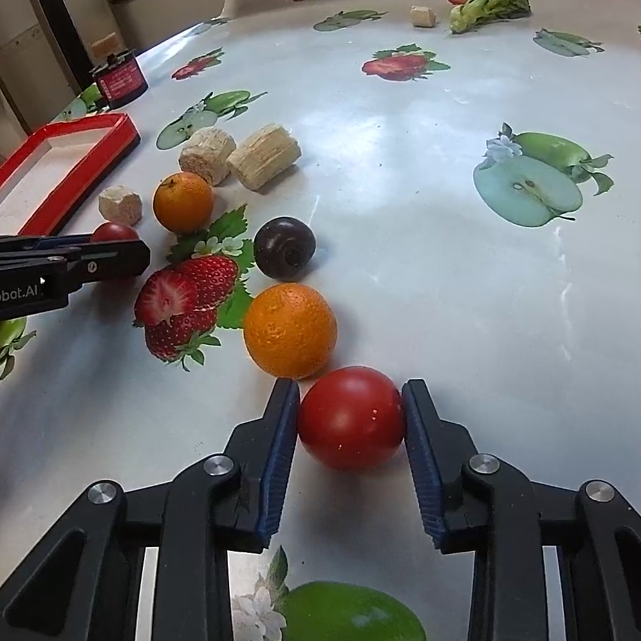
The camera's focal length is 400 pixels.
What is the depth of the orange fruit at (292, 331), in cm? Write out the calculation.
Actual size ≈ 3.3 cm
Opposite edges: (244, 331), (337, 331)
Apparent size = 337 - 244 = 93 px
Depth = focal length · actual size / apparent size = 400 · 3.3 / 93 = 14.2 cm
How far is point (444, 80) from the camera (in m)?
0.27
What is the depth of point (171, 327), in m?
0.17
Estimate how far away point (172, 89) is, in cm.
37.2
